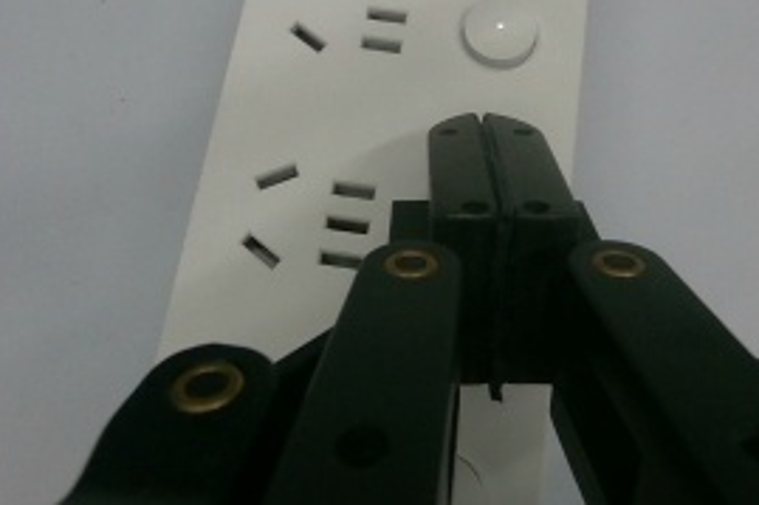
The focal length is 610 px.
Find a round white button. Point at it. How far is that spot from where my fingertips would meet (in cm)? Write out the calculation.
Where the fingertips would meet: at (464, 171), depth ≈ 10.8 cm
Round white button: at (498, 32), depth ≈ 11.9 cm
Forward = object depth − fingertip depth = 11.9 − 10.8 = 1.1 cm
Right of the fingertips ≈ 0.7 cm
Down from the fingertips ≈ -2.8 cm
Total distance = √(forward² + right² + down²) = √(1.1² + 0.7² + (-2.8)²) = 3.1 cm
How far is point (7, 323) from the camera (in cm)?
13.5
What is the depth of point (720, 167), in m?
0.148
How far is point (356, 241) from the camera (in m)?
0.110
